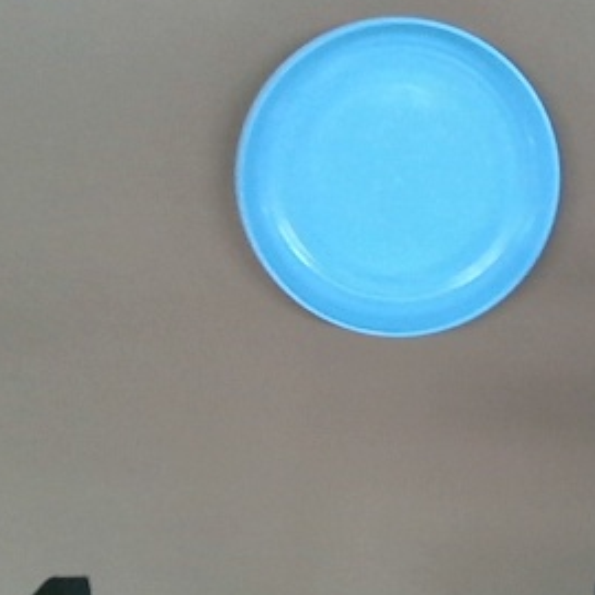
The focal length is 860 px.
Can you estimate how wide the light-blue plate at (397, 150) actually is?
~8 in
